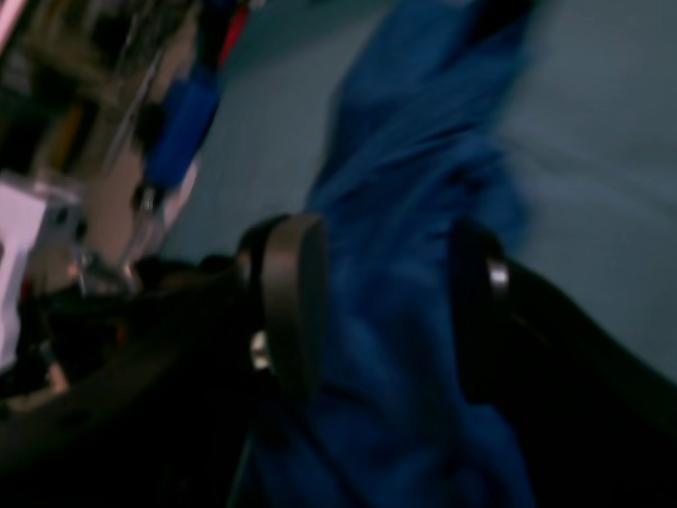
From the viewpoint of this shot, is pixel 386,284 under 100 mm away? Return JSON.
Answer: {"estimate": false}
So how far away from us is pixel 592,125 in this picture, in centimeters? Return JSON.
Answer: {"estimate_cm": 17.9}
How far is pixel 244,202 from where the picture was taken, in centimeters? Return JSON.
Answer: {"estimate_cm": 36.5}
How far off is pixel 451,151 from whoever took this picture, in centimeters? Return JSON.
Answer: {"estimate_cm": 22.4}
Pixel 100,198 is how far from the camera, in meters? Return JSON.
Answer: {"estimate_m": 0.635}
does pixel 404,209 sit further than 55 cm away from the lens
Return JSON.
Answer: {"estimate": false}
